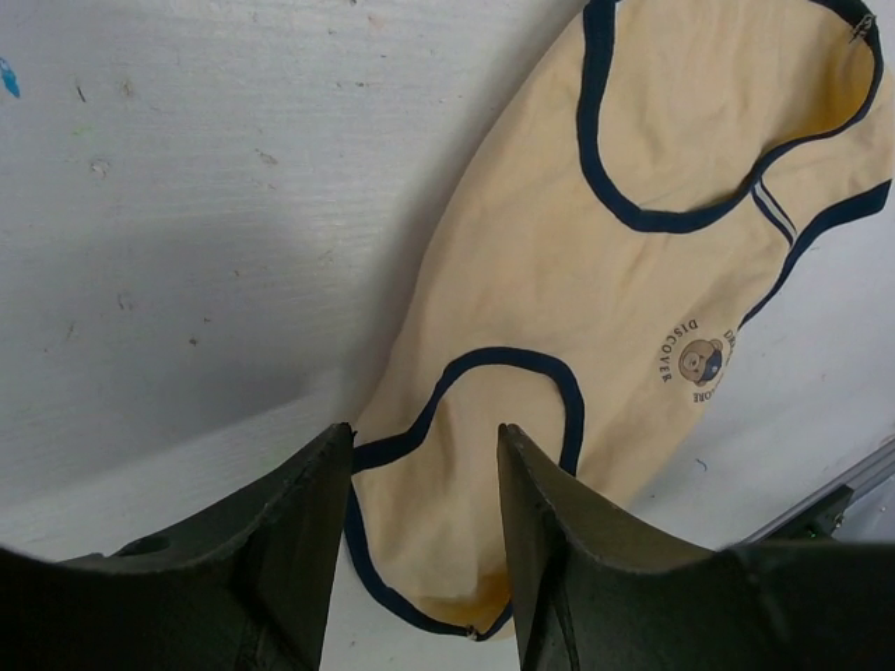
### how far sideways is the fabric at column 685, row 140 from the tool tip
Approximately 9.6cm to the right.

### The fabric: how far in front of the fingers, along the direction the hand points?
11.1cm ahead.

